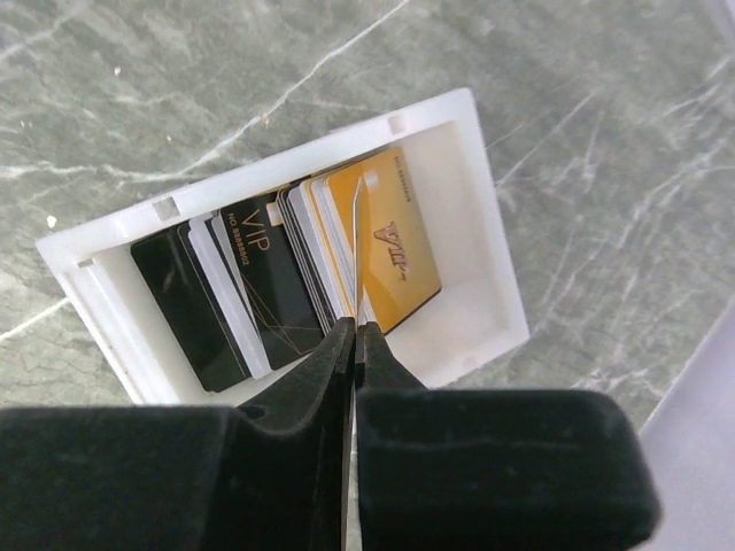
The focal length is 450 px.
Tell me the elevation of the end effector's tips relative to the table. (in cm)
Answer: The drop is 11.2 cm.
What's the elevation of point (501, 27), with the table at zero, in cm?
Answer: Its height is 0.0 cm.
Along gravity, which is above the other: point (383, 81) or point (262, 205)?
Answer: It's point (262, 205).
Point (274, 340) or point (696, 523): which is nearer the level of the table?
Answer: Point (274, 340) is lower.
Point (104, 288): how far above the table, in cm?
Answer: It's 4.4 cm up.
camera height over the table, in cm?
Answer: It's 24.6 cm up.
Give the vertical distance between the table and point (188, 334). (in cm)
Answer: Its height is 1.6 cm.
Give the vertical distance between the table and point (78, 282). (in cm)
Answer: It's 4.1 cm up.
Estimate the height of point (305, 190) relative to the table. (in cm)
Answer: It's 3.0 cm up.
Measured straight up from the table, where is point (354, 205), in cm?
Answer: It's 3.2 cm up.
